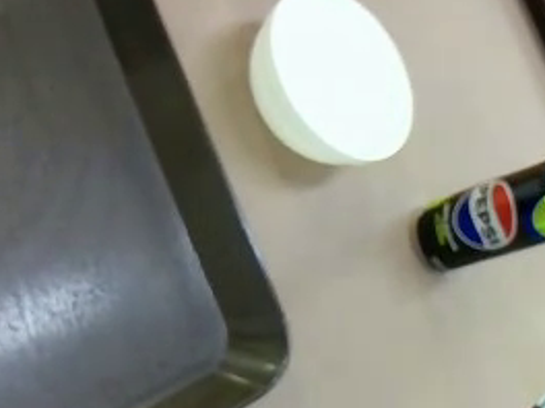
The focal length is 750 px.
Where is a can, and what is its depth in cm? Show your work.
Location: (523, 209)
Opposite edges: (491, 181), (515, 249)
Apparent span = √((515 - 491)² + (249 - 181)²) = 72 px
Real span ≈ 4.5 cm
Depth = focal length × real span / apparent span = 750 × 4.5 / 72 = 46.9 cm
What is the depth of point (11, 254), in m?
0.319
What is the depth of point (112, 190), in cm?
36.4
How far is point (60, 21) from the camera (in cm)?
36.3
